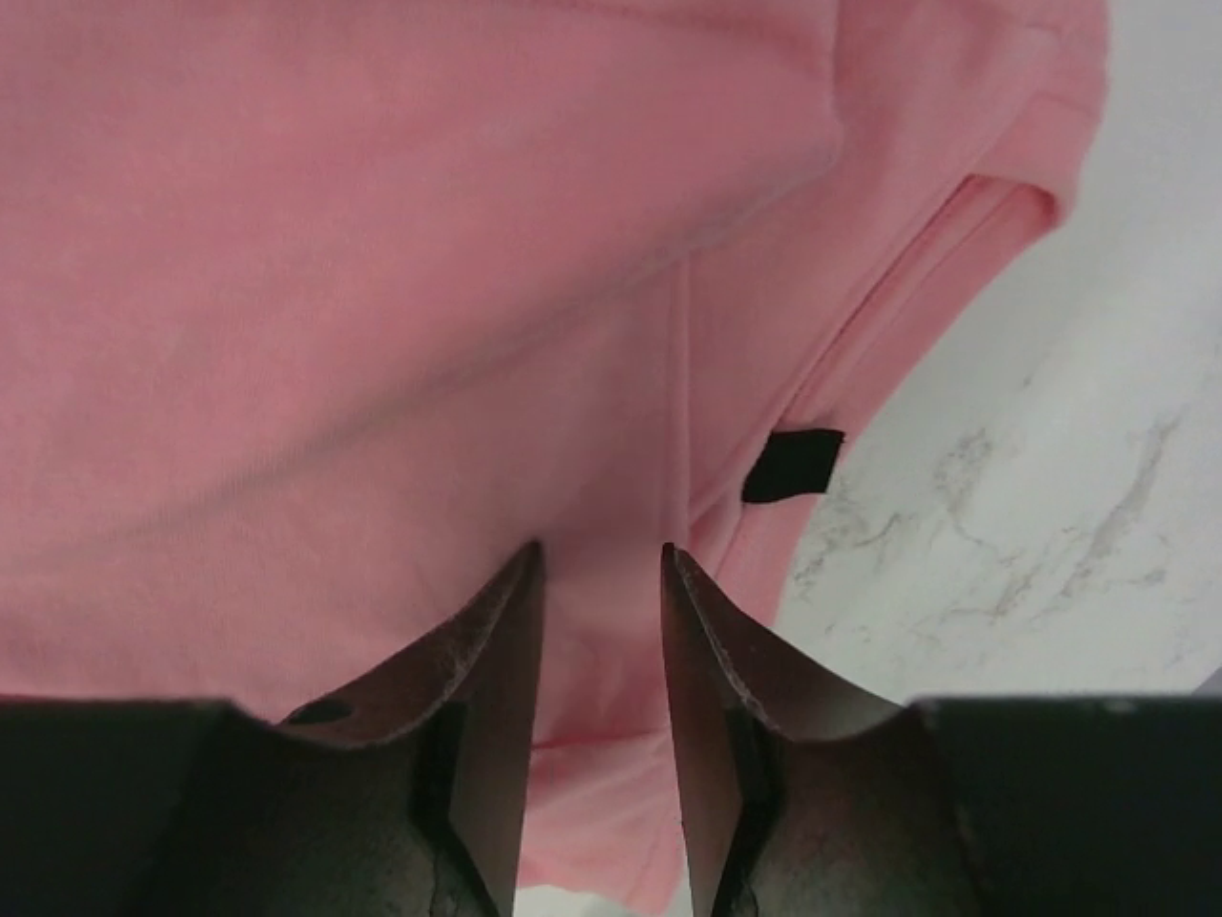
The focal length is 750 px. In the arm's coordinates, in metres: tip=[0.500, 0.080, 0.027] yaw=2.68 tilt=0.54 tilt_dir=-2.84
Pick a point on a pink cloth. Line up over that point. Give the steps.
Pink cloth: pixel (388, 291)
Spot straight below the gripper: (587, 550)
Gap right in the picture ≈ -0.031 m
Gap up in the picture ≈ 0.056 m
Picture right, in the arm's axes = (cos(yaw), sin(yaw)) = (cos(2.68), sin(2.68)) = (-0.895, 0.445)
Picture up, in the arm's axes = (-sin(yaw), cos(yaw)) = (-0.445, -0.895)
Move = gap right × picture right + gap up × picture up = -0.031 × (-0.895, 0.445) + 0.056 × (-0.445, -0.895) = (0.003, -0.064) m
Target = tip + move = (0.500, 0.080) + (0.003, -0.064) = (0.503, 0.016) m
Distance to move = √(0.003² + (-0.064)²) = 0.064 m
Lined up before the move (within 0.02 m)? 0.064 ≥ 0.02, so no
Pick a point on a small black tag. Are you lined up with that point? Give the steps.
Small black tag: pixel (795, 463)
Spot straight below the gripper: (587, 550)
Gap right in the picture ≈ 0.048 m
Gap up in the picture ≈ 0.012 m
Picture right, in the arm's axes = (cos(yaw), sin(yaw)) = (cos(2.68), sin(2.68)) = (-0.895, 0.445)
Picture up, in the arm's axes = (-sin(yaw), cos(yaw)) = (-0.445, -0.895)
Move = gap right × picture right + gap up × picture up = 0.048 × (-0.895, 0.445) + 0.012 × (-0.445, -0.895) = (-0.048, 0.011) m
Target = tip + move = (0.500, 0.080) + (-0.048, 0.011) = (0.452, 0.091) m
Distance to move = √((-0.048)² + 0.011²) = 0.049 m
Lined up (within 0.02 m)? 0.049 ≥ 0.02, so no
